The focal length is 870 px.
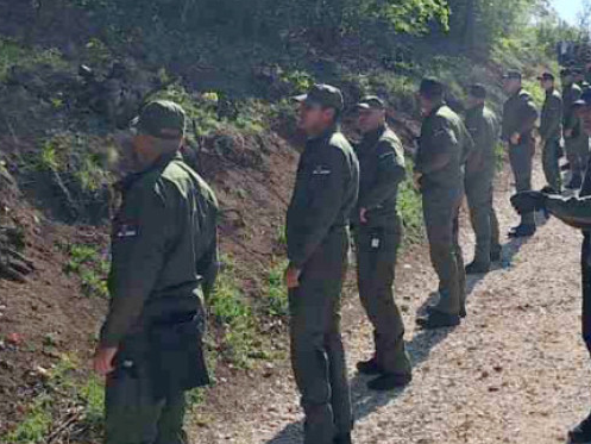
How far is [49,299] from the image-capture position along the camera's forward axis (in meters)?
7.77

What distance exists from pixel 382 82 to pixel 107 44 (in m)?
7.81

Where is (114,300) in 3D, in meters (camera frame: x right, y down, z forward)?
(-0.90, 0.39, 4.29)

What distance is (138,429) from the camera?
14.1 ft

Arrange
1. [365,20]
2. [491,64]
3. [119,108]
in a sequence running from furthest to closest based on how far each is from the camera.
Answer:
[491,64] → [365,20] → [119,108]

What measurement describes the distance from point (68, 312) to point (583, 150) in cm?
1142

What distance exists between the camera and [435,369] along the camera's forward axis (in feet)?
26.3

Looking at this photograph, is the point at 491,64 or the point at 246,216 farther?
the point at 491,64

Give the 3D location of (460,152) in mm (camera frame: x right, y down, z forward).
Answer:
(1791, -750, 9388)

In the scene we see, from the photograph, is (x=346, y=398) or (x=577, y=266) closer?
(x=346, y=398)

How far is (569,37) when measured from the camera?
4856cm

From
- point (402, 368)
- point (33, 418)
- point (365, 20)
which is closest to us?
point (33, 418)

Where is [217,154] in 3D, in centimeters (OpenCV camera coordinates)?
(-109, -95, 1203)

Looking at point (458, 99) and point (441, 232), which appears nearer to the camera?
point (441, 232)

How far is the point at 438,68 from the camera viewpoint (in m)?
23.6

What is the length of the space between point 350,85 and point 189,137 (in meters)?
6.96

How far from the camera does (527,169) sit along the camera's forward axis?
14.0 metres

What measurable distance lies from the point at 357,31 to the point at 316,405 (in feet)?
54.8

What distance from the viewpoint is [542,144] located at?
49.4 ft

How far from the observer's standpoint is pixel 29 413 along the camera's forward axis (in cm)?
633

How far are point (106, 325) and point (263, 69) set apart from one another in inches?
465

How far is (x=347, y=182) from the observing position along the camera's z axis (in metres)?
6.26

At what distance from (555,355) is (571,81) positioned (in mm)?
11787
